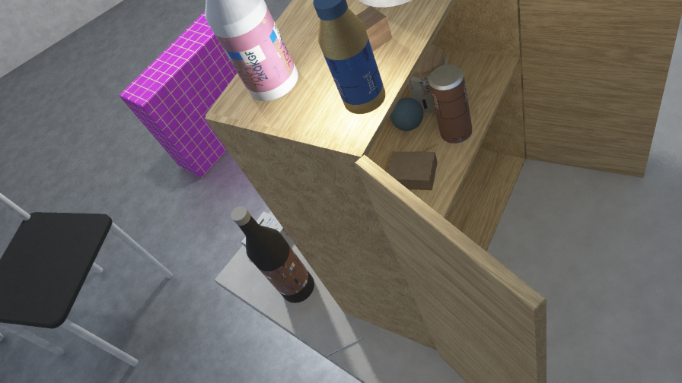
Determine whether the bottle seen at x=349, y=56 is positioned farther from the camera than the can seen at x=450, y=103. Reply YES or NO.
NO

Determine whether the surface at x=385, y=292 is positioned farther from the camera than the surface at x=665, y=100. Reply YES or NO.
NO

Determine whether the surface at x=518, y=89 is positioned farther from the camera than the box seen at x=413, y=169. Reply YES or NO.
YES

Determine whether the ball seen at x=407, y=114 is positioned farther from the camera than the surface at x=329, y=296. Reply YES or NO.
NO

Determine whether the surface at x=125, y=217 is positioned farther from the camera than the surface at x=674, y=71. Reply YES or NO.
YES

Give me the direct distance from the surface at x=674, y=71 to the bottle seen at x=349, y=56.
1.03 m

